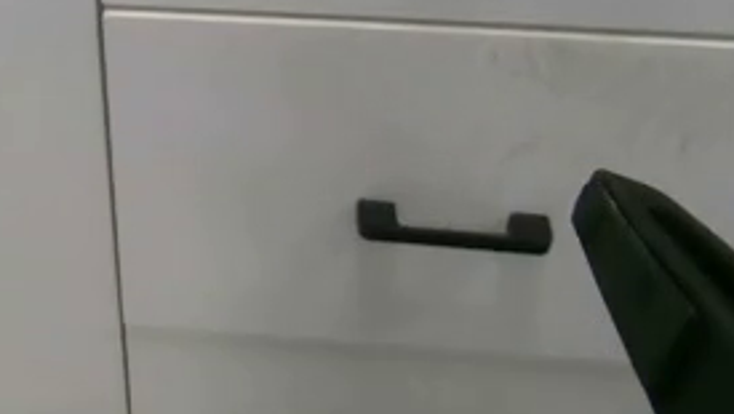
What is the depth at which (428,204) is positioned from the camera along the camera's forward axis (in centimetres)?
49.7

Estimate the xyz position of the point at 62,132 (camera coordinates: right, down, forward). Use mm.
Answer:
(-161, -40, 448)

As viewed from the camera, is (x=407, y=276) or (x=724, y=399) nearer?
(x=724, y=399)

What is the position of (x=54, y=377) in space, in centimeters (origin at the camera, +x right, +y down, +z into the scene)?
(-21.0, 11.5, 56.0)

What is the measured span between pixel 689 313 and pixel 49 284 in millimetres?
462

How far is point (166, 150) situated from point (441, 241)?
15.7 cm

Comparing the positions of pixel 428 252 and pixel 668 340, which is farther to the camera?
pixel 428 252

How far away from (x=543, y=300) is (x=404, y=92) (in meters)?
0.169

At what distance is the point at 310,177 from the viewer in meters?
0.479

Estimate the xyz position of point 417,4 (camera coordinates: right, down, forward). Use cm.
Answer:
(2.1, -9.4, 42.8)

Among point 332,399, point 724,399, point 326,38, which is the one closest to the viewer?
point 724,399

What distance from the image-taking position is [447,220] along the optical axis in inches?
19.85

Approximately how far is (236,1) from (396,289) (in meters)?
0.203

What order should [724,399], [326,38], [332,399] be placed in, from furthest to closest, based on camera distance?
1. [332,399]
2. [326,38]
3. [724,399]

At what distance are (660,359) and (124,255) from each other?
423 mm

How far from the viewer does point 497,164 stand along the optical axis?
48.5 centimetres

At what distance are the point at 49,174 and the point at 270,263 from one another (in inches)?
5.41

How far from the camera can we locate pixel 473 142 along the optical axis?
476 millimetres

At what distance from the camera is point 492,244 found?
19.70 inches

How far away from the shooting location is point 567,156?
486 mm

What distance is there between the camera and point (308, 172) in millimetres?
477

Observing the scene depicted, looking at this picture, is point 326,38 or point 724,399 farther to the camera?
point 326,38

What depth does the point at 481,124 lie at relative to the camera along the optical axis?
470mm
